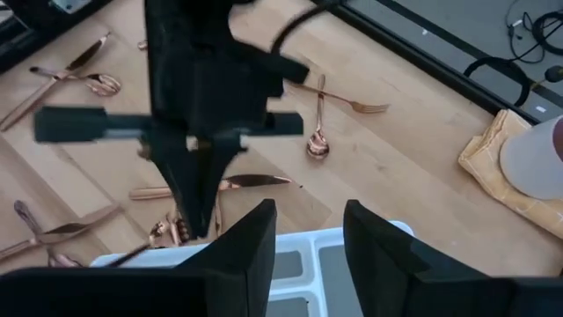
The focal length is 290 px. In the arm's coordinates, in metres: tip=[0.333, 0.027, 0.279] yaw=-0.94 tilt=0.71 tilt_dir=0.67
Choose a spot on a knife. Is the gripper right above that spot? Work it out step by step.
Knife: at (246, 183)
Where the gripper would land: (298, 248)
Offset right in the image ≈ -0.073 m
Offset up in the image ≈ 0.092 m
Image right, in the arm's axes = (cos(yaw), sin(yaw)) = (cos(-0.94), sin(-0.94)) = (0.590, -0.808)
Image up, in the arm's axes = (-sin(yaw), cos(yaw)) = (0.808, 0.590)
Move = offset right × image right + offset up × image up = -0.073 × (0.590, -0.808) + 0.092 × (0.808, 0.590) = (0.031, 0.113) m
Goal = tip + move = (0.333, 0.027) + (0.031, 0.113) = (0.364, 0.140) m
Length of the move = √(0.031² + 0.113²) = 0.117 m
Lined up (within 0.02 m)? 0.117 ≥ 0.02, so no
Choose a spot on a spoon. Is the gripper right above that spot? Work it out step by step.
Spoon: at (318, 140)
Where the gripper would land: (298, 248)
Offset right in the image ≈ 0.033 m
Offset up in the image ≈ 0.158 m
Image right, in the arm's axes = (cos(yaw), sin(yaw)) = (cos(-0.94), sin(-0.94)) = (0.590, -0.808)
Image up, in the arm's axes = (-sin(yaw), cos(yaw)) = (0.808, 0.590)
Move = offset right × image right + offset up × image up = 0.033 × (0.590, -0.808) + 0.158 × (0.808, 0.590) = (0.147, 0.067) m
Goal = tip + move = (0.333, 0.027) + (0.147, 0.067) = (0.480, 0.094) m
Length of the move = √(0.147² + 0.067²) = 0.162 m
Lined up (within 0.02 m)? 0.162 ≥ 0.02, so no
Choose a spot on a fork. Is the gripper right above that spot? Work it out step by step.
Fork: at (353, 104)
Where the gripper would land: (298, 248)
Offset right in the image ≈ 0.093 m
Offset up in the image ≈ 0.223 m
Image right, in the arm's axes = (cos(yaw), sin(yaw)) = (cos(-0.94), sin(-0.94)) = (0.590, -0.808)
Image up, in the arm's axes = (-sin(yaw), cos(yaw)) = (0.808, 0.590)
Move = offset right × image right + offset up × image up = 0.093 × (0.590, -0.808) + 0.223 × (0.808, 0.590) = (0.235, 0.056) m
Goal = tip + move = (0.333, 0.027) + (0.235, 0.056) = (0.568, 0.083) m
Length of the move = √(0.235² + 0.056²) = 0.242 m
Lined up (within 0.02 m)? 0.242 ≥ 0.02, so no
